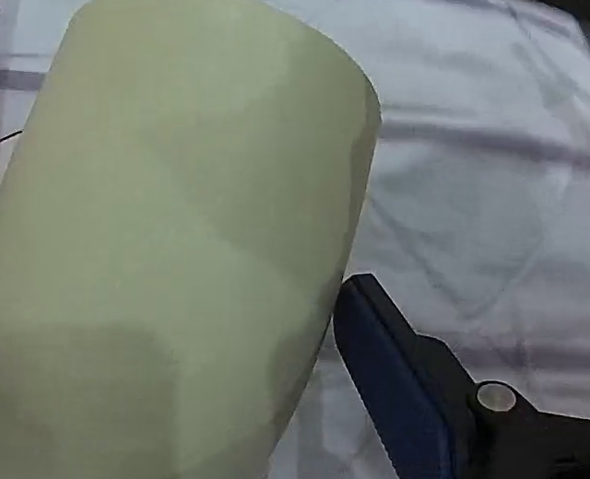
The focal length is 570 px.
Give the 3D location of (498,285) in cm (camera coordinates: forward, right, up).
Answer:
(16.5, 6.2, -1.6)

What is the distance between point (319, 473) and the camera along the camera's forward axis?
14.3 cm

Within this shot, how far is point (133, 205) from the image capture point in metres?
0.087

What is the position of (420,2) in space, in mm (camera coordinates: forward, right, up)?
(190, 49, 82)

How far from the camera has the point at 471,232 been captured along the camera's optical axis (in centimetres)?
16.8

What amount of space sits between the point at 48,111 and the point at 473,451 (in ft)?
0.308

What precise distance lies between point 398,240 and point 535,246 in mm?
48

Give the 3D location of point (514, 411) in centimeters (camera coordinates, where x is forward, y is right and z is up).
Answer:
(8.1, 3.5, -2.7)

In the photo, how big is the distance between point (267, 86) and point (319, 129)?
0.042ft

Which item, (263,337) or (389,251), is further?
(389,251)

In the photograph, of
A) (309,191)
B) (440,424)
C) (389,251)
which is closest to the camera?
(440,424)

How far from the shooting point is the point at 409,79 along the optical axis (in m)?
0.179

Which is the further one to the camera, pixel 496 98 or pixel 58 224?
pixel 496 98

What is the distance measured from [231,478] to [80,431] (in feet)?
0.104

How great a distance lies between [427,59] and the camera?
182 millimetres

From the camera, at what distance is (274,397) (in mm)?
104

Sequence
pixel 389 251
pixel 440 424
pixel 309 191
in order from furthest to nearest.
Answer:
1. pixel 389 251
2. pixel 309 191
3. pixel 440 424

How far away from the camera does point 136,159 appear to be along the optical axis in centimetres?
8.9

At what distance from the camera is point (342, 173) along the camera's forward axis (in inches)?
4.23

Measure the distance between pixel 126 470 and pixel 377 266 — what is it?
0.094 metres

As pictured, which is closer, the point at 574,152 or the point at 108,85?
the point at 108,85

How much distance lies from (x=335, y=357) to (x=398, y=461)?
61 mm

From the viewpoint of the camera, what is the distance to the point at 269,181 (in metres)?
0.095
